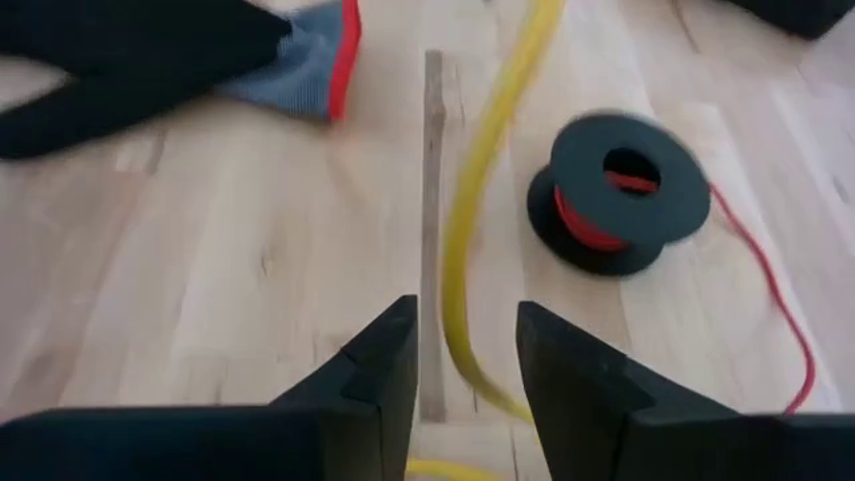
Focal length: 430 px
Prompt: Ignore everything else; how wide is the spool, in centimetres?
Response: 5.9 cm

